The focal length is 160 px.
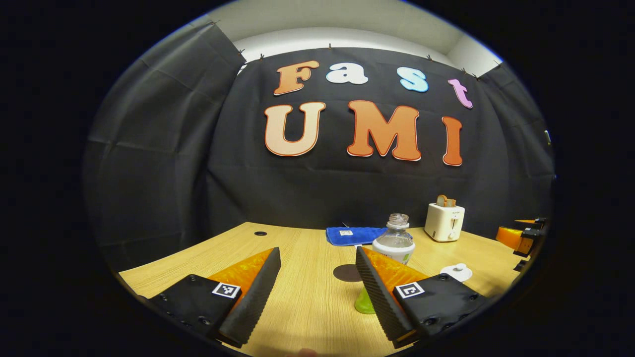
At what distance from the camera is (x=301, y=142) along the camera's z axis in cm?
69.9

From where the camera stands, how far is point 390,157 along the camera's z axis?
0.67m

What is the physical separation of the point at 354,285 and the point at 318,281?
8.5cm

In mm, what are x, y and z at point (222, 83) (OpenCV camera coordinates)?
(-621, -738, 698)

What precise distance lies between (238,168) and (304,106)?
47.6 centimetres

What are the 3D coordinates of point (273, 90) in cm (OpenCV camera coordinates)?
(-24.6, -57.2, 71.0)

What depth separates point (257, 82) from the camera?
2.365 feet

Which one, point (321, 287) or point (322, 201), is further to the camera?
point (322, 201)

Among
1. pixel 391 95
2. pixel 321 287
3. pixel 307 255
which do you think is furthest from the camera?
pixel 391 95

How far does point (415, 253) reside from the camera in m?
0.41

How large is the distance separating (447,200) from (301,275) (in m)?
0.68

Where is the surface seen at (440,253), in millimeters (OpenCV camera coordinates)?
(423, 278, 372)

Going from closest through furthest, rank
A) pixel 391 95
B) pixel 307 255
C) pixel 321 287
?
pixel 321 287 → pixel 307 255 → pixel 391 95

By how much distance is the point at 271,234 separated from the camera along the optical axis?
0.61 metres

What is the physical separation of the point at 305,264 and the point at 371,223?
42.3cm

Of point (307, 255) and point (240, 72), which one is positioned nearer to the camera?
point (307, 255)

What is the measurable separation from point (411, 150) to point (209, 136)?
105.6 cm

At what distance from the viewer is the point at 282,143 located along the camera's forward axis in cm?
70.4

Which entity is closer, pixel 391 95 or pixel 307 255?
pixel 307 255

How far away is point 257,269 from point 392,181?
0.70 m

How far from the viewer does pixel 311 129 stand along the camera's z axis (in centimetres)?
69.2

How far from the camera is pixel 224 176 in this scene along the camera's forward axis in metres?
0.71

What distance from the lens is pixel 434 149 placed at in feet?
2.12
